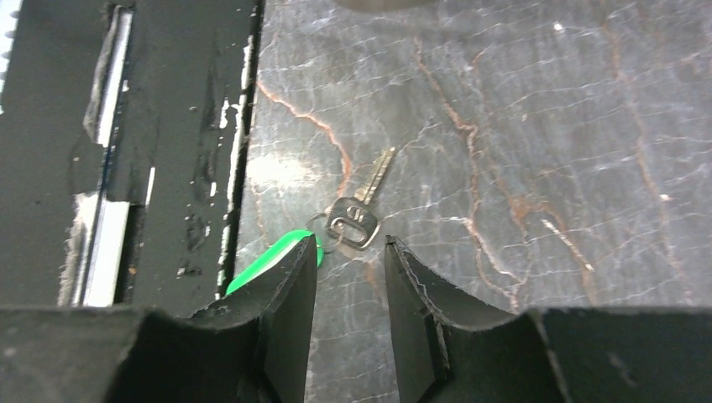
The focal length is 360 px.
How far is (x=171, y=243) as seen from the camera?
0.167 m

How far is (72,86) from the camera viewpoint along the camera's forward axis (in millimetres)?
174

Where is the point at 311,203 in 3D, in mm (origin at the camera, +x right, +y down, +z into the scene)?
(-21, 0, 173)

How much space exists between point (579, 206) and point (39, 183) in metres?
0.258

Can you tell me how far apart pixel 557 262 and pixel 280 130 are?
0.490 feet

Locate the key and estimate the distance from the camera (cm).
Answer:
[356, 214], 17.4 cm

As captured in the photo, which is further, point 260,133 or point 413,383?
point 260,133

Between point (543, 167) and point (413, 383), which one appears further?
point (543, 167)

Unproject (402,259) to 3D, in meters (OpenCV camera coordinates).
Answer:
(0.015, 0.018, 0.114)

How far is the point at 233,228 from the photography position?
17.0 cm

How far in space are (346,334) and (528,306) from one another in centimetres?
8.7

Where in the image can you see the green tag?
[269, 260]

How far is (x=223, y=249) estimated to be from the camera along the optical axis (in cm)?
16.8

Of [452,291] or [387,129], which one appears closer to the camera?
[452,291]

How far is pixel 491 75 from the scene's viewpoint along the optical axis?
0.624 ft

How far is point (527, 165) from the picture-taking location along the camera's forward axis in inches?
7.18

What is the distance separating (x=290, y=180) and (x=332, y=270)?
0.047 meters

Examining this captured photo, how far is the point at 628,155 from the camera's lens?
186 mm

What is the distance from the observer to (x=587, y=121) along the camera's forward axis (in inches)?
7.42
